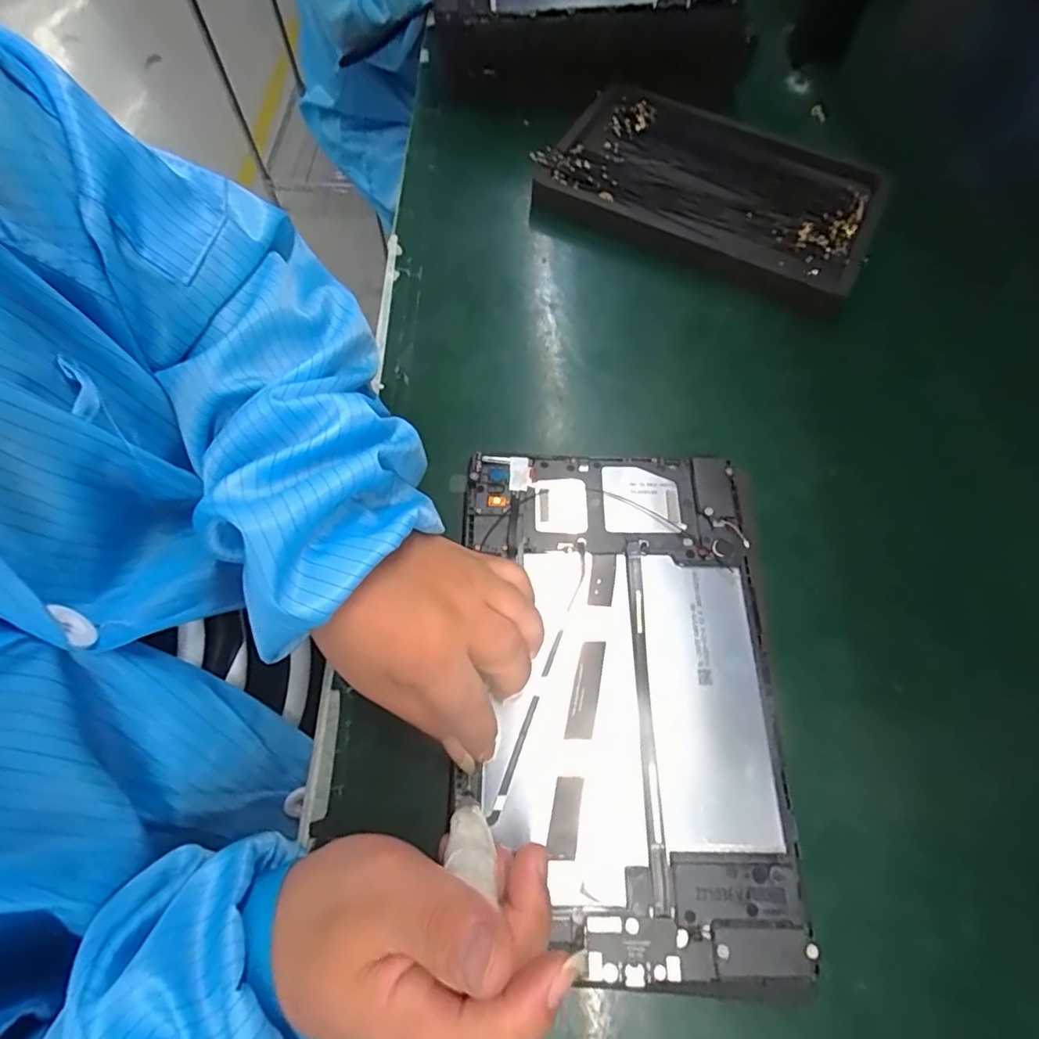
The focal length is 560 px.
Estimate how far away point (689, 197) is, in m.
0.425
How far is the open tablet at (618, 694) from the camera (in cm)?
27.3
